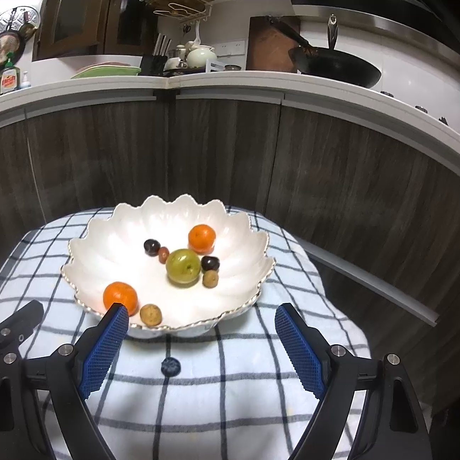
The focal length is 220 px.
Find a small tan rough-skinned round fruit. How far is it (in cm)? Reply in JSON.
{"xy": [150, 313], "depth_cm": 23.4}
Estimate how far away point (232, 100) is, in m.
0.461
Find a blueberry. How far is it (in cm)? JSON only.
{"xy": [170, 366], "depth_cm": 19.8}
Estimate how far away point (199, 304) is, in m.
0.275
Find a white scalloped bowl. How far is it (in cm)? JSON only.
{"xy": [110, 254], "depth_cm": 33.6}
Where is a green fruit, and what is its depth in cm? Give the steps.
Position in the image: (183, 264)
Opposite edges: (183, 248), (183, 283)
Size in the image = 283 - 248 = 35 px
Physical size ~ 4.7 cm
Depth = focal length * physical size / size in the image = 220 * 4.7 / 35 = 29.5 cm
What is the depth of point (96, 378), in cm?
6.9
